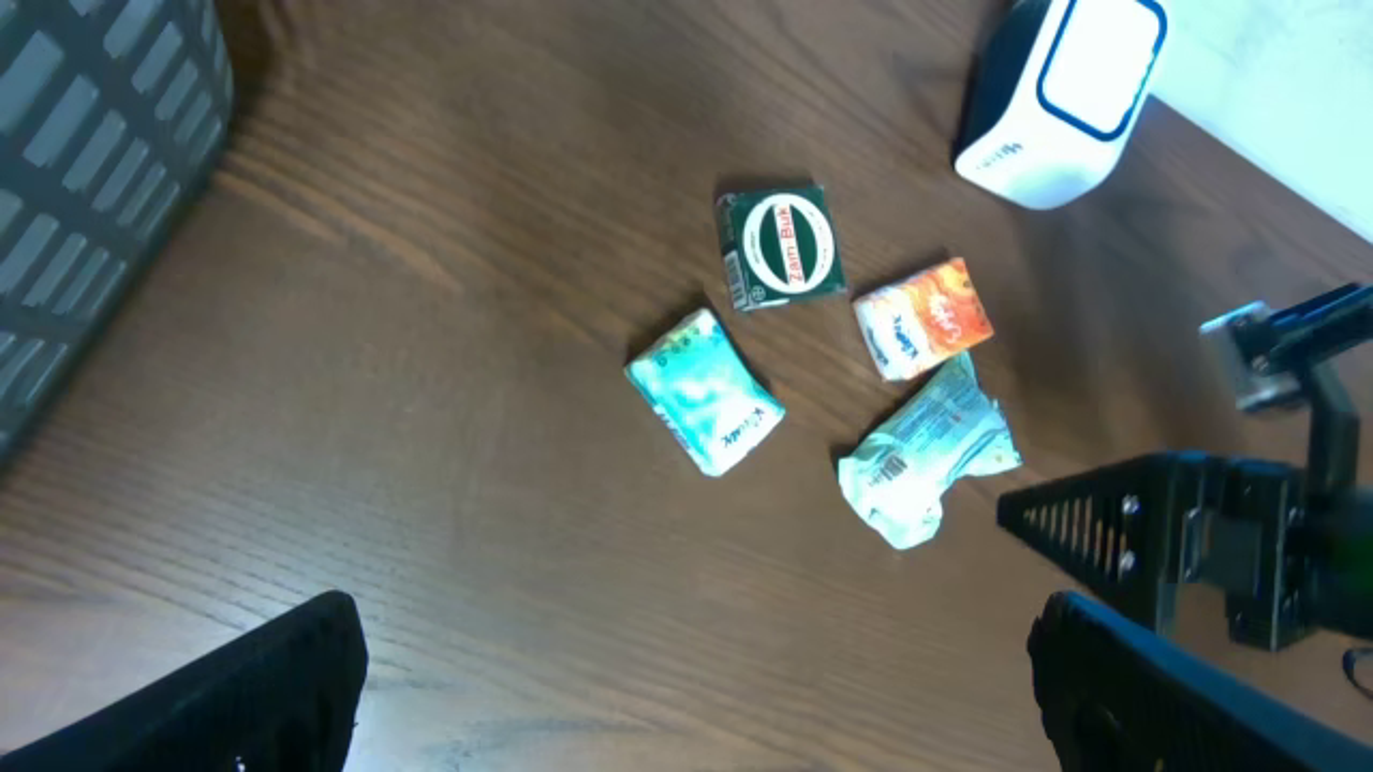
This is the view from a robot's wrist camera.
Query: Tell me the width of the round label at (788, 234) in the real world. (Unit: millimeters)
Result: 54 mm, roughly.
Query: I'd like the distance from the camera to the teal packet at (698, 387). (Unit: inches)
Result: It's 14.2 in away.
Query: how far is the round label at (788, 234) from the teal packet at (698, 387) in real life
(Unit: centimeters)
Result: About 10.5 cm, straight-line.
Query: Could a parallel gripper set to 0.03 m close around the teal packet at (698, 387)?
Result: no
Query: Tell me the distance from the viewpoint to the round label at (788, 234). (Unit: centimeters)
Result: Its depth is about 39.2 cm.
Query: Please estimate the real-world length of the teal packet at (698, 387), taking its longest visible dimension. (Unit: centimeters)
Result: I make the teal packet at (698, 387) about 7.6 cm.
